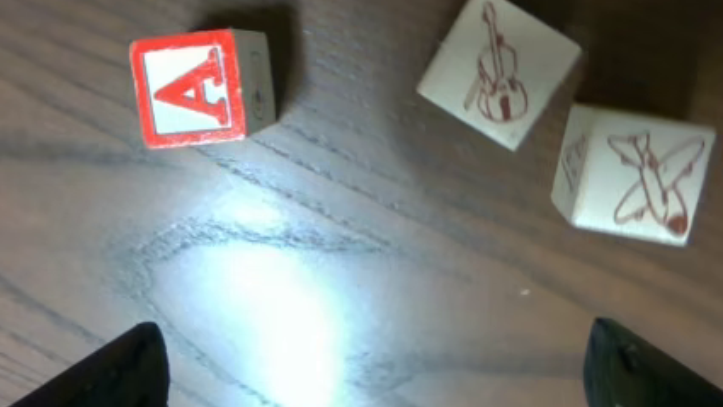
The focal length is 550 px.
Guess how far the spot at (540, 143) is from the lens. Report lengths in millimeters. 167 millimeters
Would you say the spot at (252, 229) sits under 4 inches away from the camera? no
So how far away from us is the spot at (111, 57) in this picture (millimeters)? 177 millimeters
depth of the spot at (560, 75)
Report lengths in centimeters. 13.4 centimeters
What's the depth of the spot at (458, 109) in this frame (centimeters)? 13.9 centimeters
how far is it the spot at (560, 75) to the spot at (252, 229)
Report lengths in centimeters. 10.8 centimeters
